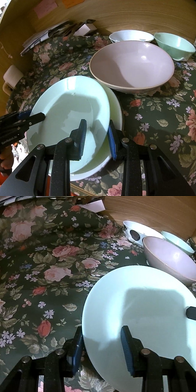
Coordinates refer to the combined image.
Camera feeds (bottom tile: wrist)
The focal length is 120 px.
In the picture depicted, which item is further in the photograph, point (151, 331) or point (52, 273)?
point (52, 273)

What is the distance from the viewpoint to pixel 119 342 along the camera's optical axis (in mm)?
115

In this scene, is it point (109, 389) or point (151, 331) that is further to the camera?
point (151, 331)

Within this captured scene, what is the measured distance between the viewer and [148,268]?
6.60 inches

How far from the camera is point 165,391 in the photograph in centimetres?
7.2

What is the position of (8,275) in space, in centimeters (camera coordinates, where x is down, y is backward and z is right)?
(-3.8, -17.8, -17.5)

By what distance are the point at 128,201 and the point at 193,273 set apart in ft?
0.970

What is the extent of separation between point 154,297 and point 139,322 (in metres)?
0.048

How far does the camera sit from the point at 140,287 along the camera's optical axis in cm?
15.8

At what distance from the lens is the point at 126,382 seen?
8.2 centimetres

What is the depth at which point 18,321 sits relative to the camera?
0.429 ft

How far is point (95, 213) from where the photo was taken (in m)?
0.243

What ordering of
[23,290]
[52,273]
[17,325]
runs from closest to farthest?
[17,325] → [23,290] → [52,273]

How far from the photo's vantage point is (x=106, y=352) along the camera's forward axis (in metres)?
0.102

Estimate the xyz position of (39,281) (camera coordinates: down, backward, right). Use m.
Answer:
(-0.022, -0.179, -0.099)

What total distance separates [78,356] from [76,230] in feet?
0.932

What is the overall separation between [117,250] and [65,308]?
193 millimetres
